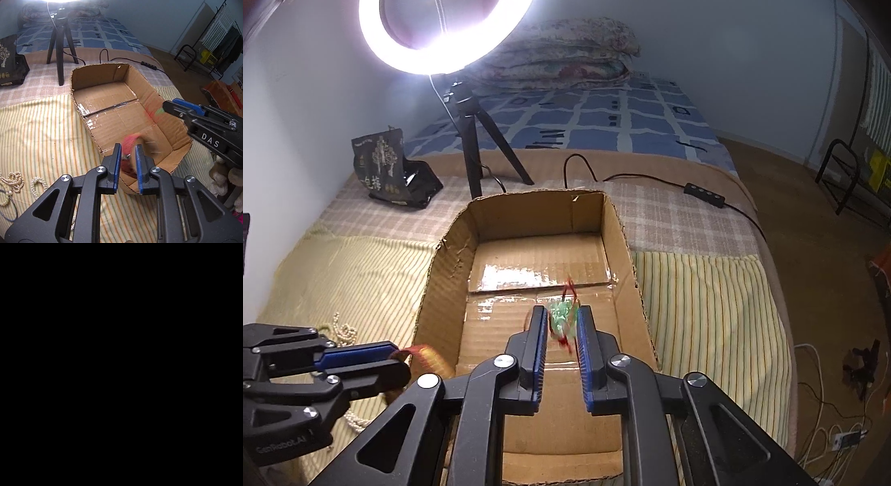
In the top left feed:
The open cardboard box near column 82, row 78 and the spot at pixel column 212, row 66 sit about 2423mm from each other.
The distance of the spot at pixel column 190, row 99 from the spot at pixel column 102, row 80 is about 1142mm.
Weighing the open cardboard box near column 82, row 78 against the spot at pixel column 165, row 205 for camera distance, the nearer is the spot at pixel column 165, row 205.
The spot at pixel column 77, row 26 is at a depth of 563mm.
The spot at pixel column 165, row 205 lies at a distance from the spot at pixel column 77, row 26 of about 947mm.
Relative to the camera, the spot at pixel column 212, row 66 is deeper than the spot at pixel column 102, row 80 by 1234mm.
